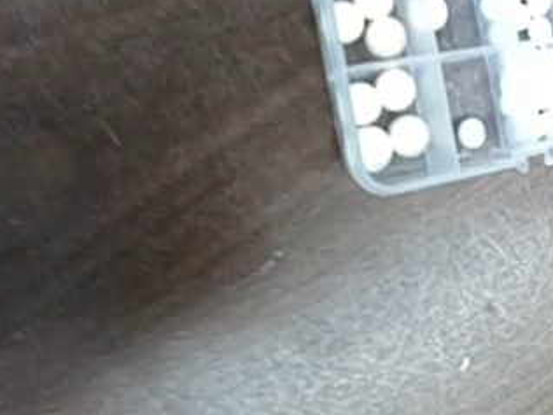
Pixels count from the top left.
Prompt: Could you work out the distance between the spot at column 34, row 314 and the spot at column 275, row 170 in inches? Roughly is fine. Just the number.
Response: 3

Prompt: Can you tell if the spot at column 275, row 170 is more than 13in away from the camera?
Response: No

Prompt: what is distance between the spot at column 298, row 121 and the spot at column 25, row 258
Give it in inches. Roughly is fine. Just the number.
Response: 3

Prompt: The spot at column 282, row 235 is how far from the camera in inches? Roughly is fine. Just the number.
Response: 6

Prompt: So how far away from us is the spot at column 443, row 83 in this picture in inches? Roughly is fine. Just the number.
Response: 6

